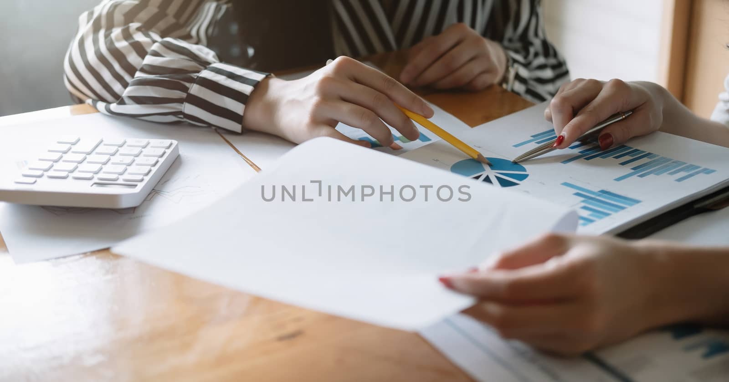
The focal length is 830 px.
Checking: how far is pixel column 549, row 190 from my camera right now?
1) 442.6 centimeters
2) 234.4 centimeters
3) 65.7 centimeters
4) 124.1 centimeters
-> 3) 65.7 centimeters
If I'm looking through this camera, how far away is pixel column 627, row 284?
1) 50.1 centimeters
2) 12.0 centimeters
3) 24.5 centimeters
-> 1) 50.1 centimeters
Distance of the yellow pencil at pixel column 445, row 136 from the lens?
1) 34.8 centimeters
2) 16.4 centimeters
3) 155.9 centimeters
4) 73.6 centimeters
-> 4) 73.6 centimeters
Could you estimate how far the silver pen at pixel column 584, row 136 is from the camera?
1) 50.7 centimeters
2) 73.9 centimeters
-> 2) 73.9 centimeters
